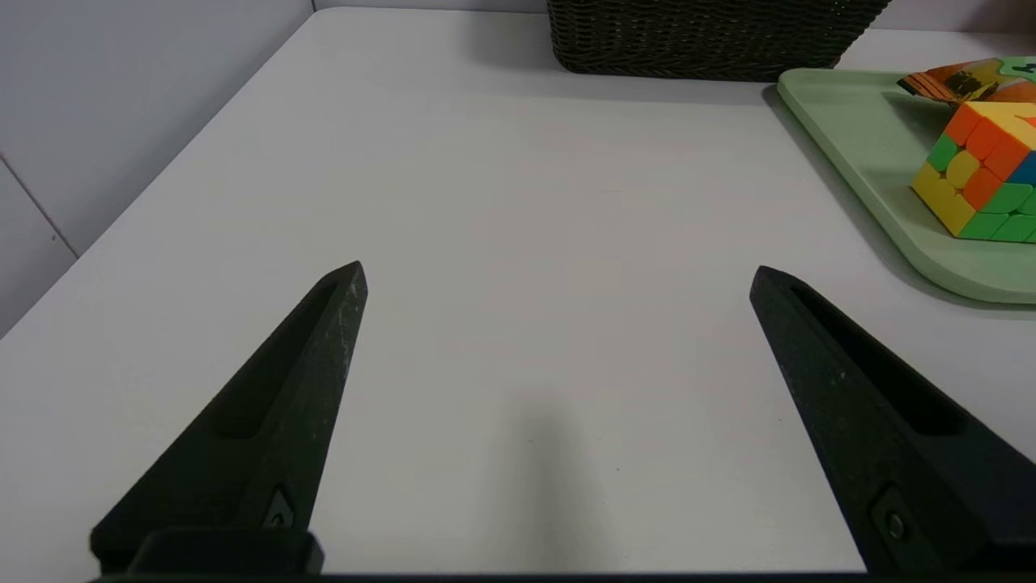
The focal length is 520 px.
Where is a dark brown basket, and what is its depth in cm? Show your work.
Location: (689, 39)
Opposite edges: (553, 40), (853, 40)
Apparent size = 853 - 553 = 300 px
Physical size ≈ 23.7 cm
Distance from the camera = focal length × physical size / apparent size = 520 × 23.7 / 300 = 41.1 cm
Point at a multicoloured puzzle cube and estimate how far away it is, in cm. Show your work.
Location: (973, 183)
Opposite edges: (973, 102), (973, 238)
Apparent size = 238 - 102 = 136 px
Physical size ≈ 7.3 cm
Distance from the camera = focal length × physical size / apparent size = 520 × 7.3 / 136 = 27.9 cm
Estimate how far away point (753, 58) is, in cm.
42.4
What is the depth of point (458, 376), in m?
0.217
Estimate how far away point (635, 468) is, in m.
0.190
